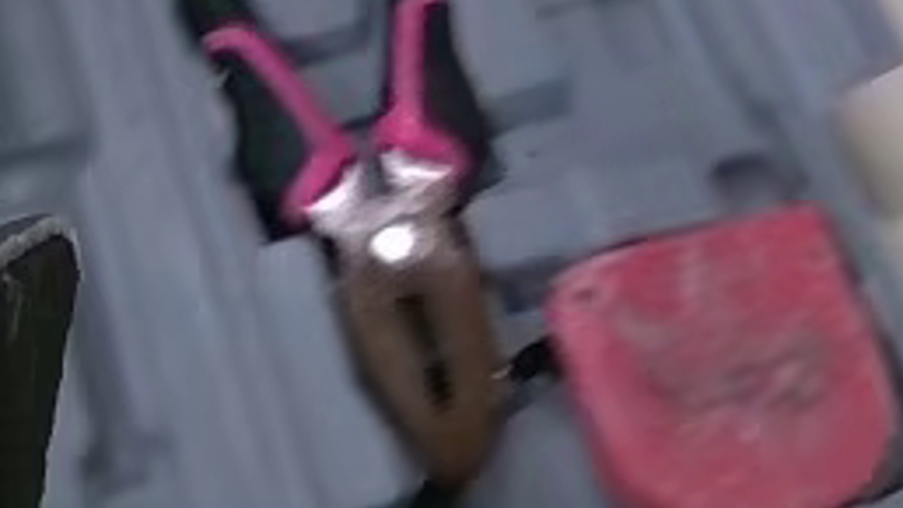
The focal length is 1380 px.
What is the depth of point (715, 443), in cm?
23.7
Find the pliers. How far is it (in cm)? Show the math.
Position in the image: (379, 197)
Opposite edges: (240, 176), (479, 108)
Span in pixels = √((479 − 240)² + (176 − 108)²) = 248 px
True span ≈ 4.9 cm
Distance from the camera = focal length × true span ÷ span in pixels = 1380 × 4.9 ÷ 248 = 27.3 cm
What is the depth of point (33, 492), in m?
0.091
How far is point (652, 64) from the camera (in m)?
0.287
